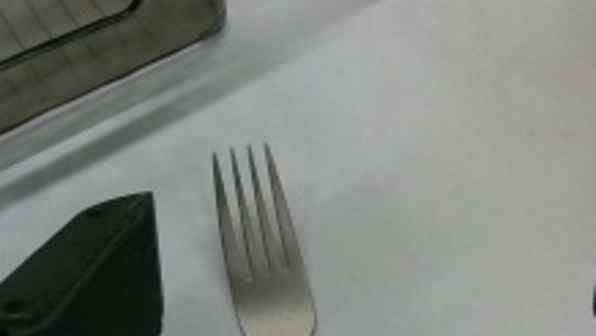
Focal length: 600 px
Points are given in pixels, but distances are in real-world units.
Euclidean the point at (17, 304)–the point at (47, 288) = 0.4 cm
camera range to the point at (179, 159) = 20.3 cm
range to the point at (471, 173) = 20.9 cm
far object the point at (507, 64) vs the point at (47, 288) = the point at (507, 64)
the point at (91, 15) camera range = 22.3 cm
